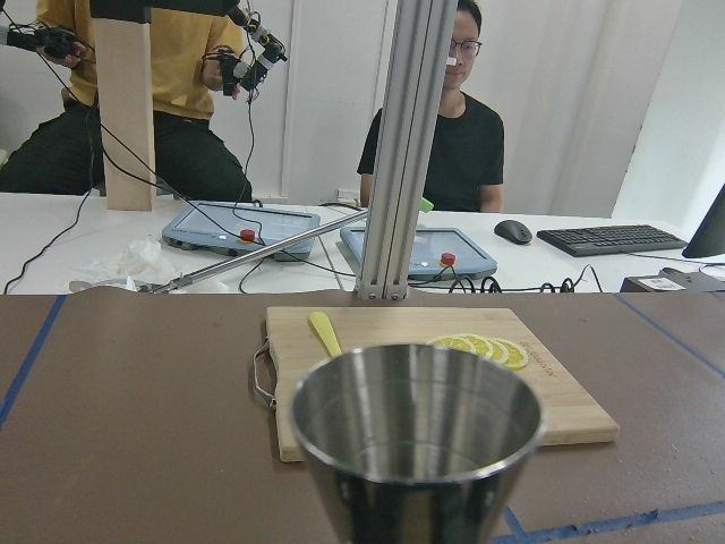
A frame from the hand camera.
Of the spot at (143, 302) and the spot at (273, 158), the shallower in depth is the spot at (143, 302).
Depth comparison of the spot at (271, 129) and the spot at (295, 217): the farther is the spot at (271, 129).
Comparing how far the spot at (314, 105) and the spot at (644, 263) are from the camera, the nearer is the spot at (644, 263).
